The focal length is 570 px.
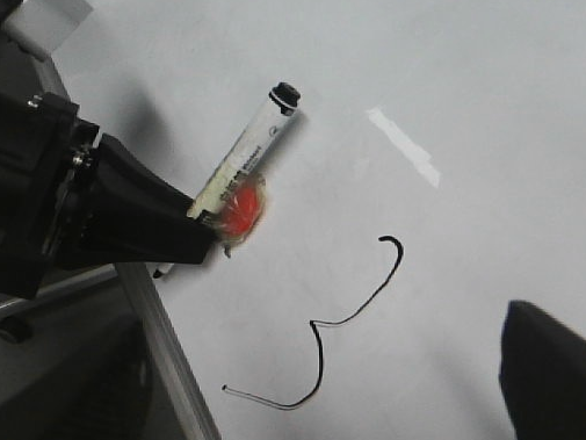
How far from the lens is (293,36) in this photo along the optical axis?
1.071 ft

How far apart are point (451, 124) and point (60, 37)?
0.178 m

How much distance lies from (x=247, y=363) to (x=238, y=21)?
0.209 meters

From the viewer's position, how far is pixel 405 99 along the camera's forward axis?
0.272 meters

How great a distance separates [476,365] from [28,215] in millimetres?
196

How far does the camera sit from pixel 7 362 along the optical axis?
46.90 inches

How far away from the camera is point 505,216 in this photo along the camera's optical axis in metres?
0.232

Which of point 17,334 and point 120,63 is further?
point 17,334

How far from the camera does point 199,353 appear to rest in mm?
325

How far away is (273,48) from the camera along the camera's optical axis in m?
0.335

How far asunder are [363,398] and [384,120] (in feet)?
0.431

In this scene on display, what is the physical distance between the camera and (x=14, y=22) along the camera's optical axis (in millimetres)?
247

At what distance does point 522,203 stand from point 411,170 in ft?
0.179

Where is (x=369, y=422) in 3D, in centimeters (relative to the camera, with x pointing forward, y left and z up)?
(25.4, -3.4, -8.9)

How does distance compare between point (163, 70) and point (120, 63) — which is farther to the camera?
point (120, 63)

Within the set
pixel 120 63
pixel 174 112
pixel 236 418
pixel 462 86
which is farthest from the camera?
pixel 120 63

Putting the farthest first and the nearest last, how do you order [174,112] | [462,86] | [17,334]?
1. [17,334]
2. [174,112]
3. [462,86]

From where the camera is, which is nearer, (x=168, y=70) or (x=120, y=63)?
(x=168, y=70)

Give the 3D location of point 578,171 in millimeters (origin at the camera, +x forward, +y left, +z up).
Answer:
(217, -112, 19)

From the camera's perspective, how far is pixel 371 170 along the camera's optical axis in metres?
0.277

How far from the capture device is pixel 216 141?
0.352m

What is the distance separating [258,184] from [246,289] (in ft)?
0.192

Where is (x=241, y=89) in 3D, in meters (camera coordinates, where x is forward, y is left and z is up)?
(0.346, 0.031, 0.079)
